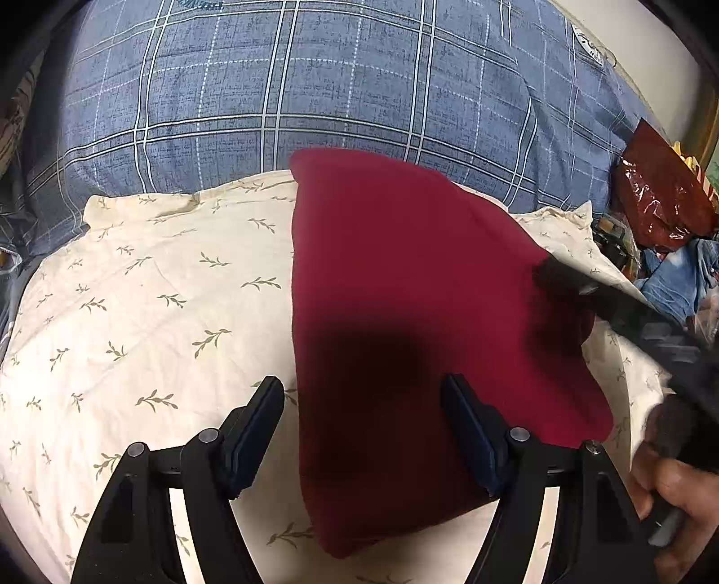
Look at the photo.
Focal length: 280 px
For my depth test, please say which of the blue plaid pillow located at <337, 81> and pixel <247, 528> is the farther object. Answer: The blue plaid pillow located at <337, 81>.
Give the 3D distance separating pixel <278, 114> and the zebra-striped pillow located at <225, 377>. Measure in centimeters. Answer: No zebra-striped pillow visible.
